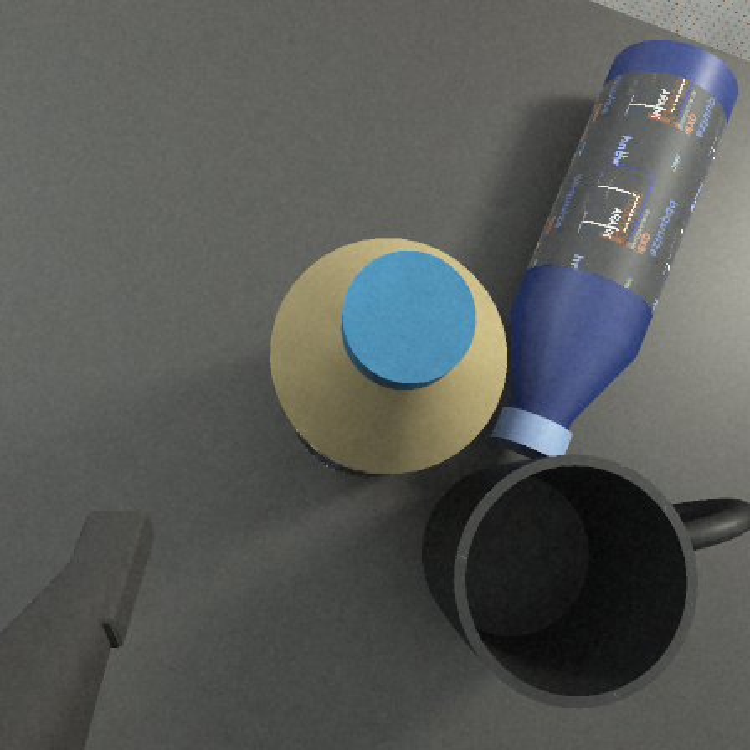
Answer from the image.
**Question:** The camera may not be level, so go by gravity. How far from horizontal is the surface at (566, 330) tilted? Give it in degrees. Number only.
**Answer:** 29

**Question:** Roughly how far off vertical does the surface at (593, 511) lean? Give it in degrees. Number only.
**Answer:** 2

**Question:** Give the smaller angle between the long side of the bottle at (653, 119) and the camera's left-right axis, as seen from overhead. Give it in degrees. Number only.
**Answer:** 67

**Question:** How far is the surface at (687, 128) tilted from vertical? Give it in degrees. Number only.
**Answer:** 77

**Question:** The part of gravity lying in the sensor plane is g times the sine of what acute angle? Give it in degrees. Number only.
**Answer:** 9

